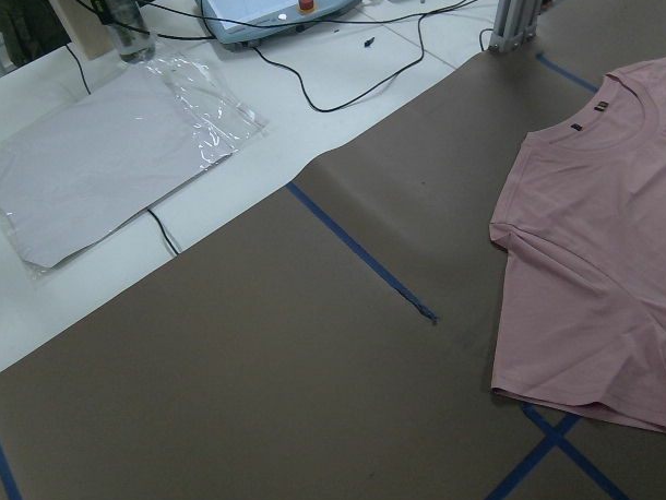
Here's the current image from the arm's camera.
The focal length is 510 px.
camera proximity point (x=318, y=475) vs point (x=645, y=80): point (x=318, y=475)
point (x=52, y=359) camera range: 526 mm
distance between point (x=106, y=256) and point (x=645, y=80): 777 mm
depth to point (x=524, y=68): 711 mm
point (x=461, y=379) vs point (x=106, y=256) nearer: point (x=461, y=379)
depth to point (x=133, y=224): 751 mm
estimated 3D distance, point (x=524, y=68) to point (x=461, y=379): 465 mm
